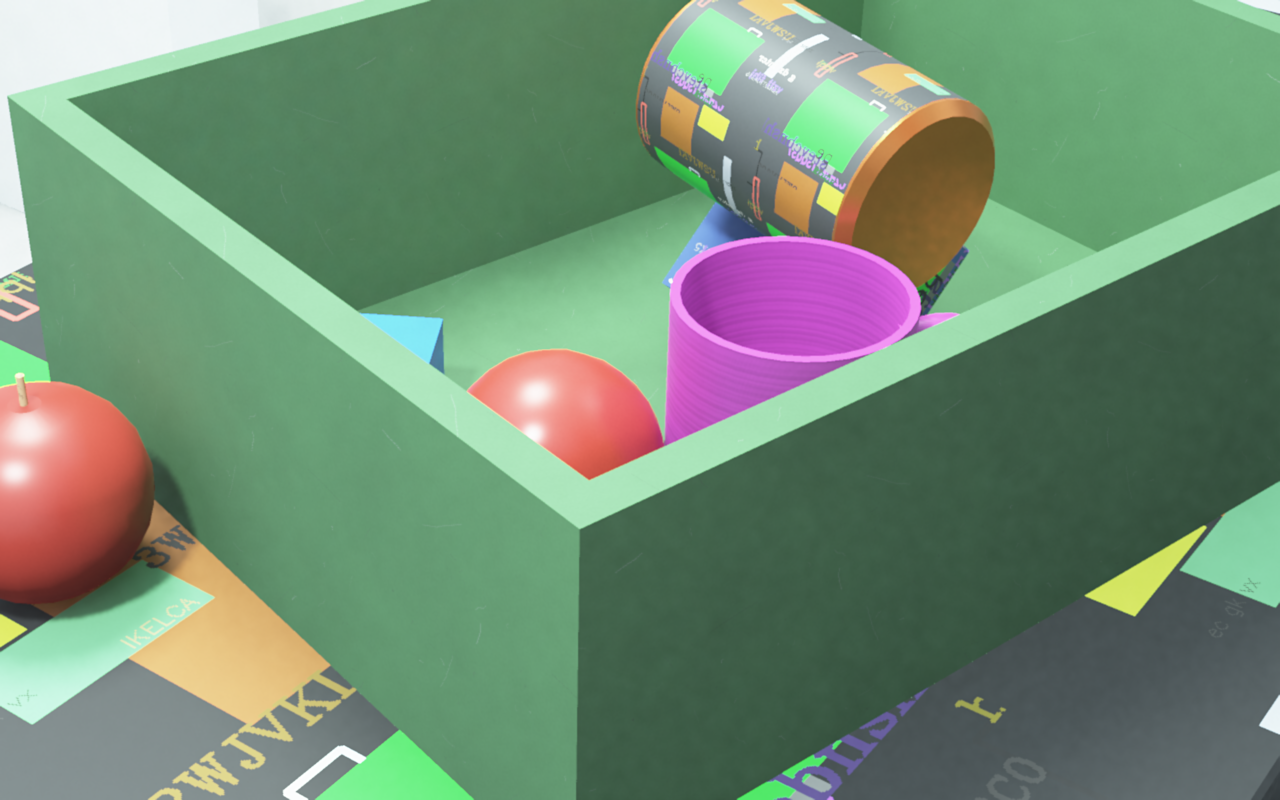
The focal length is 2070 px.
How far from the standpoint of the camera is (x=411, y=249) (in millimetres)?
798

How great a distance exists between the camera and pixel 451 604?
21.55 inches

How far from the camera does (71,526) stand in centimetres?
61.1

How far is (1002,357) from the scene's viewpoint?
1.867ft

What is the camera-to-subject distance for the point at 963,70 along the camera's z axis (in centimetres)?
87.4

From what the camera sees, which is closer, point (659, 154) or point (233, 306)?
point (233, 306)

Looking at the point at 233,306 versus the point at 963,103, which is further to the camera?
the point at 963,103

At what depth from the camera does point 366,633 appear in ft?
1.954

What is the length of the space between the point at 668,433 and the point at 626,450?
24mm

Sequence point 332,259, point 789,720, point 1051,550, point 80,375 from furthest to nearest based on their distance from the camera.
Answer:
point 332,259, point 80,375, point 1051,550, point 789,720

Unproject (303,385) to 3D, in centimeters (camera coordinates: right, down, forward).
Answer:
(-9.3, -0.4, 57.3)

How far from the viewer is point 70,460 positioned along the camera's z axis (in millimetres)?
612

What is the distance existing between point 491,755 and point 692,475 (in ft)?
0.359

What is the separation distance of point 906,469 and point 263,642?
0.679 feet

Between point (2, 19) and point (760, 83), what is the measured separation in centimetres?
149.6

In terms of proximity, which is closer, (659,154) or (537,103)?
(659,154)

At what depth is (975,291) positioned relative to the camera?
2.689ft

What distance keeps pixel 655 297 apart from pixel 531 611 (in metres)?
0.310

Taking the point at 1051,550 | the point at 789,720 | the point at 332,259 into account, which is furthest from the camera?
the point at 332,259

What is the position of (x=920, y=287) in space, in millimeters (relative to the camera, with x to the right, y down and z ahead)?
(99, -40, 733)

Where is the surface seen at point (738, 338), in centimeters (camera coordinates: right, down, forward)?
(3.2, -2.0, 67.3)

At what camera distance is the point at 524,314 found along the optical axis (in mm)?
795

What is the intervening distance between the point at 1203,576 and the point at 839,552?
0.172m
